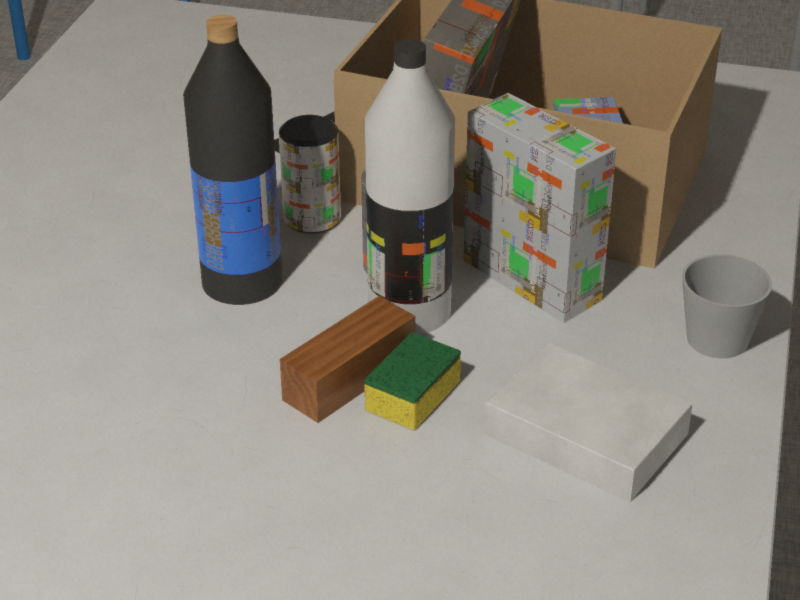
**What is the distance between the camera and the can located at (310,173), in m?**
1.69 m

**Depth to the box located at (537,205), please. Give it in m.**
1.56 m

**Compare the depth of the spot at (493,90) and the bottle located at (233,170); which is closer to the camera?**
the bottle located at (233,170)

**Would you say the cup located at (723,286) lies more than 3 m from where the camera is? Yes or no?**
no

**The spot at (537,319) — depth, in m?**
1.61 m

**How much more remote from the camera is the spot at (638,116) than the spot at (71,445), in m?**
0.42 m

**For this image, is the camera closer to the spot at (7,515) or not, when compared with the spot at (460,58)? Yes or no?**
yes

